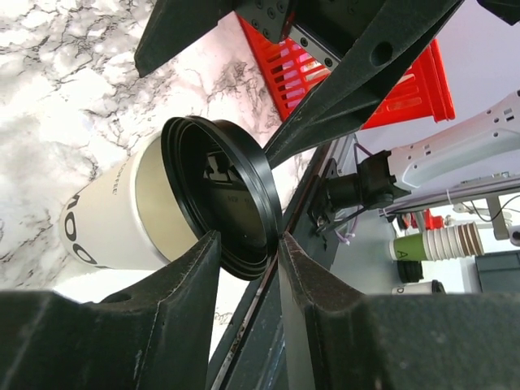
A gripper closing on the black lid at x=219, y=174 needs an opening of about 47 mm.
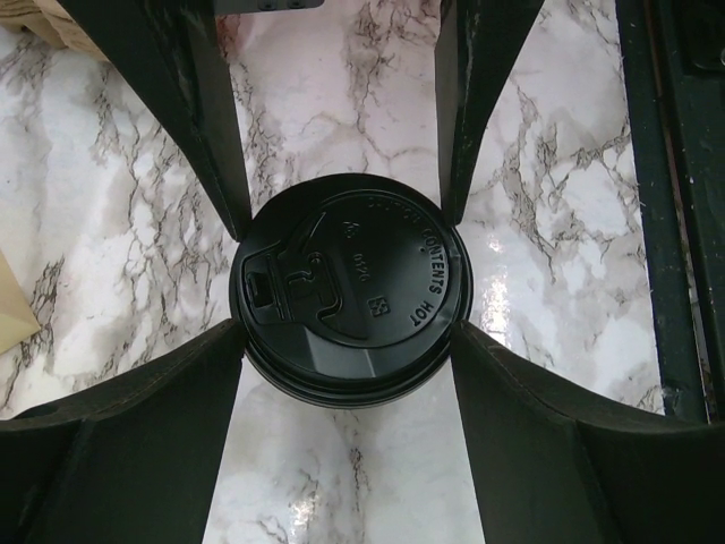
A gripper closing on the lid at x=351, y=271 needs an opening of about 79 mm.
